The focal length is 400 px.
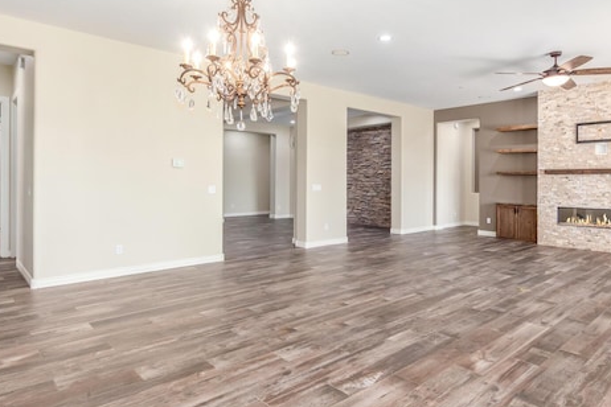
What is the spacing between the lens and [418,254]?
21.4ft

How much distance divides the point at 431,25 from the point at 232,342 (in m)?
3.79

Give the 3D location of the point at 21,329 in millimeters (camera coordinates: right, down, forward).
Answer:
(-2290, 1015, 3556)

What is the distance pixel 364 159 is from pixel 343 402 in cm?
900

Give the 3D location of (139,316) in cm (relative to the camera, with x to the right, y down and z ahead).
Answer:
(-147, 100, 381)

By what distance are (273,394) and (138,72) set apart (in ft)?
14.9

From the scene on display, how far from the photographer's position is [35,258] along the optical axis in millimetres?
4835

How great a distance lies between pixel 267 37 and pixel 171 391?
3895 mm

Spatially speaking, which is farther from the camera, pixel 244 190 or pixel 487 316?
pixel 244 190

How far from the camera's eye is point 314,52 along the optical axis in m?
5.30

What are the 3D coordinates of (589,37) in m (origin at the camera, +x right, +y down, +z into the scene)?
(3.43, -2.01, 4.39)

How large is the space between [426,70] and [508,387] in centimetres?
495

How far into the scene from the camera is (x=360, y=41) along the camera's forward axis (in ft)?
15.8

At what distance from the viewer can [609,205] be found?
21.2 feet

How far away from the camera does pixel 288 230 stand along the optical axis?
9.74 meters

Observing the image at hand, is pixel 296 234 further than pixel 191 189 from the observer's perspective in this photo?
Yes

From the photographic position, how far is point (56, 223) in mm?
4933

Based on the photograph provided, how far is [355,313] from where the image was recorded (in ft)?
12.1

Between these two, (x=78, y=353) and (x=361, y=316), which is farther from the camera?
(x=361, y=316)

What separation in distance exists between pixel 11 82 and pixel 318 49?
4.95 metres

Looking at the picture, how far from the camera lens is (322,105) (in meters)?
7.38

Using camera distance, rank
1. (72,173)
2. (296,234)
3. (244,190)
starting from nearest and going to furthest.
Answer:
(72,173) < (296,234) < (244,190)

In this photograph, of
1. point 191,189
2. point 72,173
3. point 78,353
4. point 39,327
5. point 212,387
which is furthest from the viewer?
point 191,189
